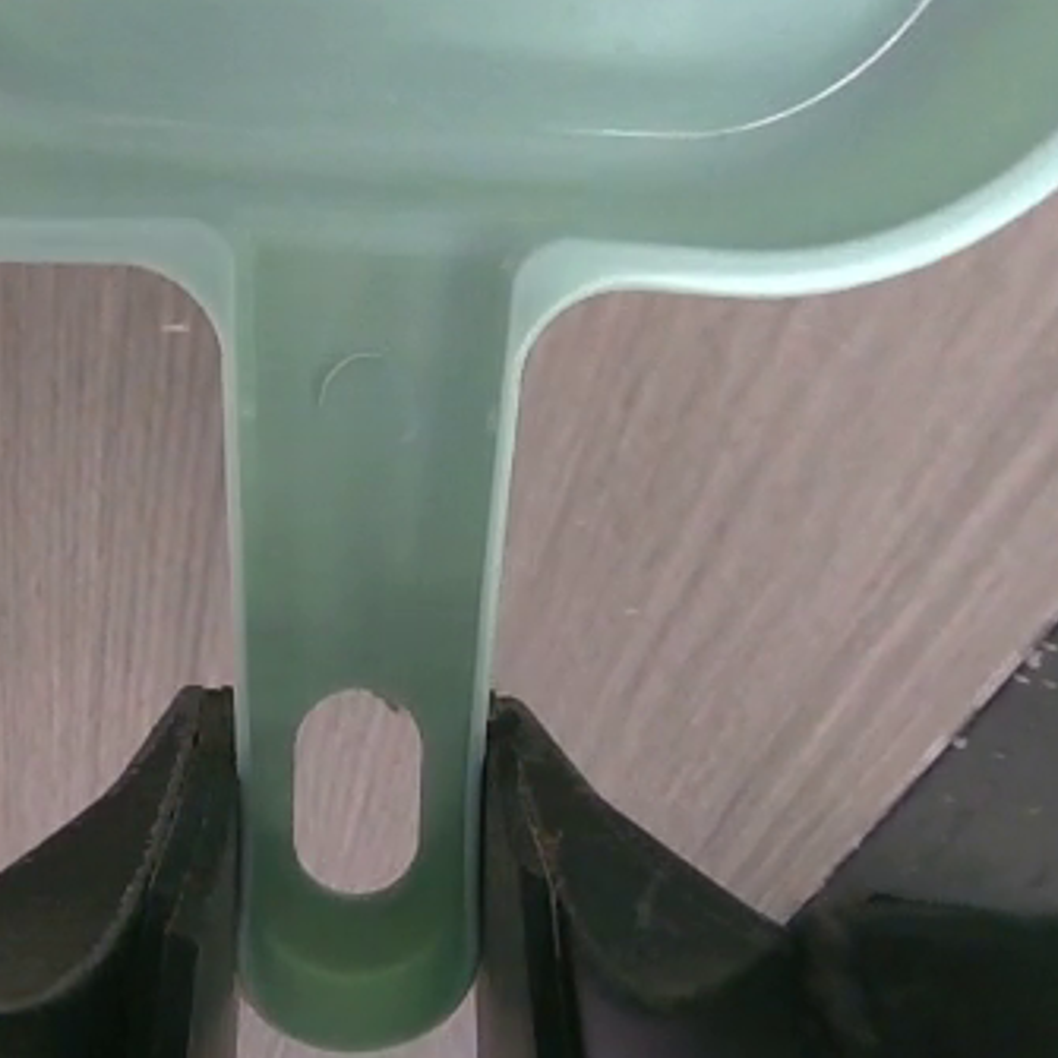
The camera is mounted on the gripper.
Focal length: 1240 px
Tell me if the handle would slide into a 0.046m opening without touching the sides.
yes

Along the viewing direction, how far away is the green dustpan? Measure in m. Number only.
0.11

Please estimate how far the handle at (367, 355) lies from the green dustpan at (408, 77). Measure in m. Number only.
0.03

